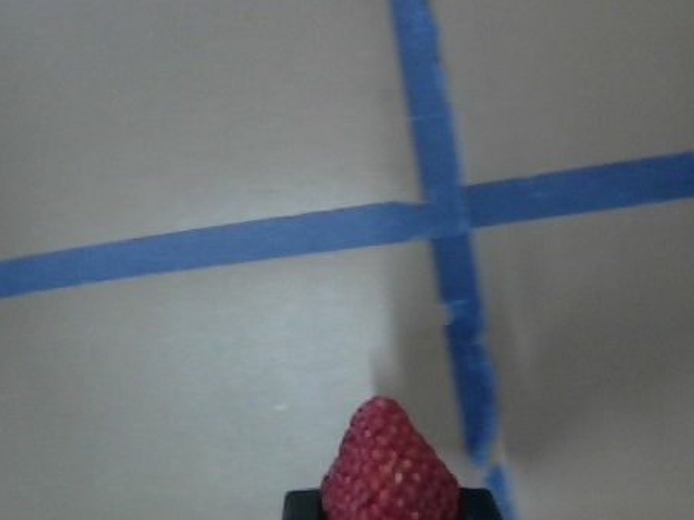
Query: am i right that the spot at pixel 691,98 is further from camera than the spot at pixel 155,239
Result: nope
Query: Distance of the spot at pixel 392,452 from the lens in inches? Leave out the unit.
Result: 5.8
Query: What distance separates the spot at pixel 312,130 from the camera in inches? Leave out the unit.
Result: 6.8
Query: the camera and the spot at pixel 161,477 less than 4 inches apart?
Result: nope
